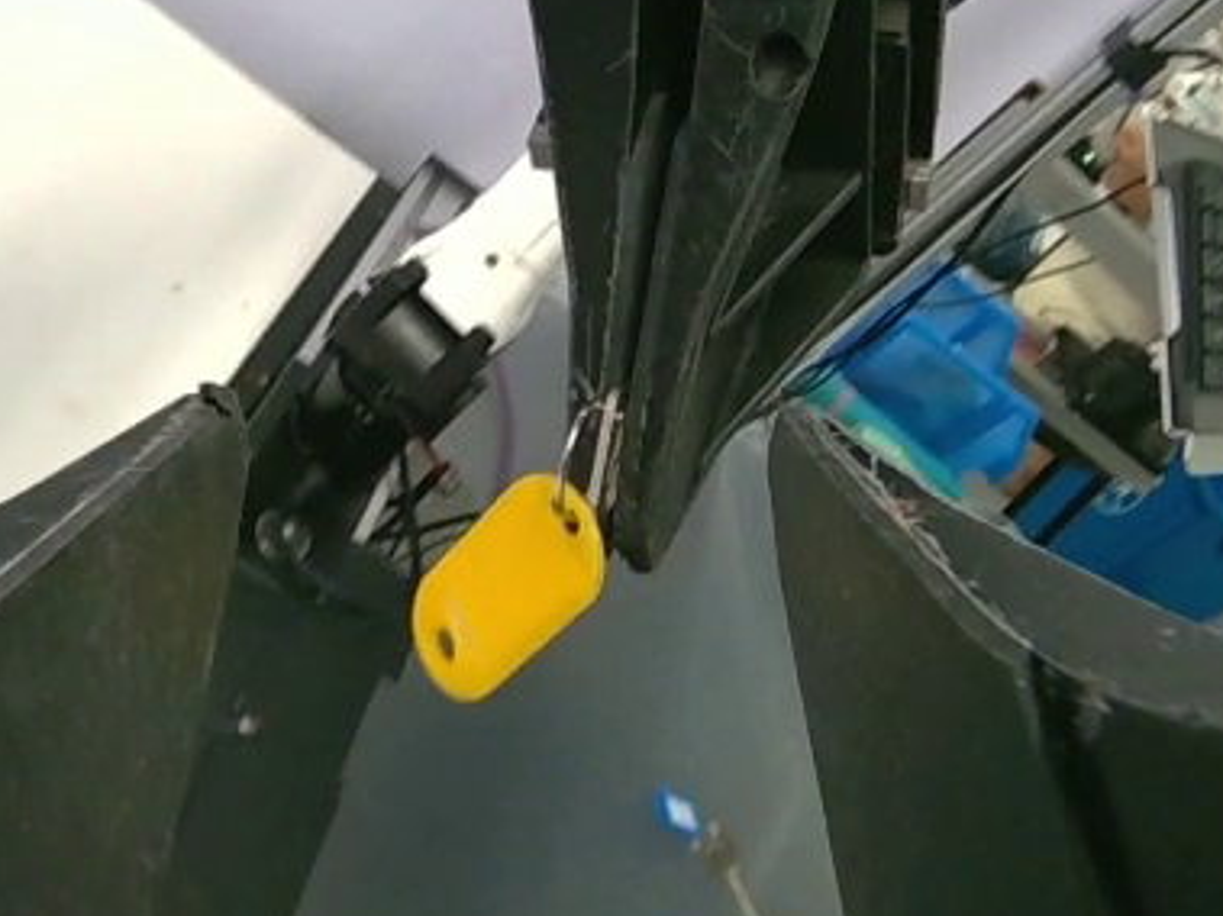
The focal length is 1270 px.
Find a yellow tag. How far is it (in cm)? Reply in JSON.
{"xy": [524, 572], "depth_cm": 18.9}
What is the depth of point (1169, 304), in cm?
65.9
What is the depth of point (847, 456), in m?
0.121
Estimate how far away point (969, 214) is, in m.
0.840
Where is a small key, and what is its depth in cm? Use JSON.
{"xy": [717, 846], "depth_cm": 71.9}
